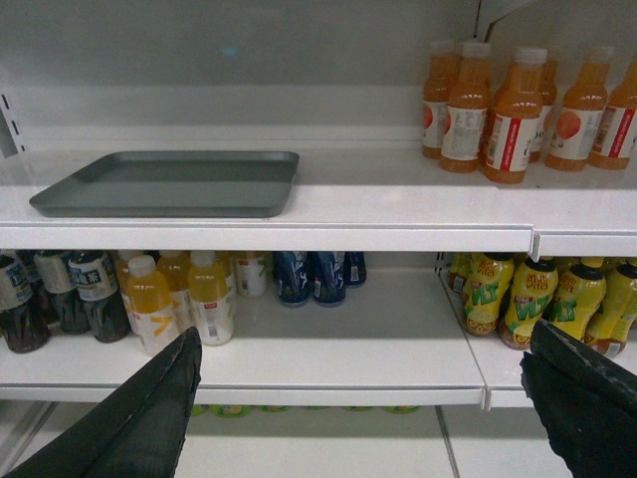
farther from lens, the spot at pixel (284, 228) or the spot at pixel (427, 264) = the spot at pixel (427, 264)
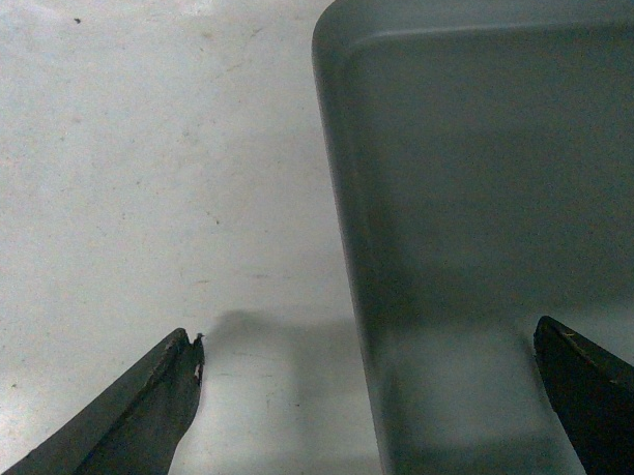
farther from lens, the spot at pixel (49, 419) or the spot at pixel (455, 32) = the spot at pixel (455, 32)
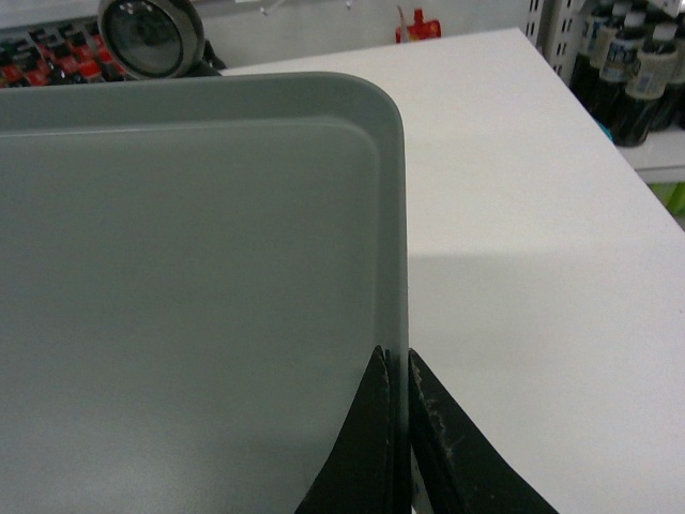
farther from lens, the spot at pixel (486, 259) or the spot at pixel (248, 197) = the spot at pixel (486, 259)
